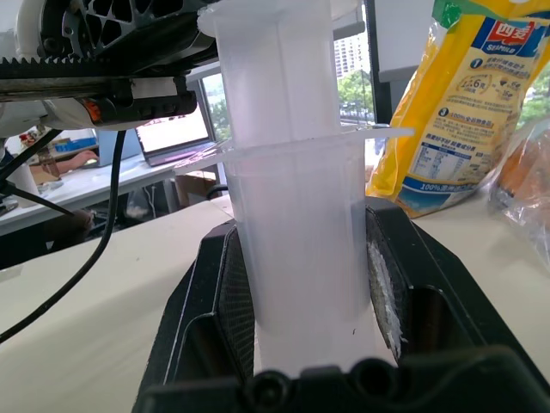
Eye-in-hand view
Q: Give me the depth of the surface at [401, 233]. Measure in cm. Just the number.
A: 7.0
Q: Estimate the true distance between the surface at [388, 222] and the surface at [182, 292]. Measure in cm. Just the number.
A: 4.6
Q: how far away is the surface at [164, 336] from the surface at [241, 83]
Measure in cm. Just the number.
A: 5.4
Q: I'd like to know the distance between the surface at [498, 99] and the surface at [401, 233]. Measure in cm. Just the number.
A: 32.5
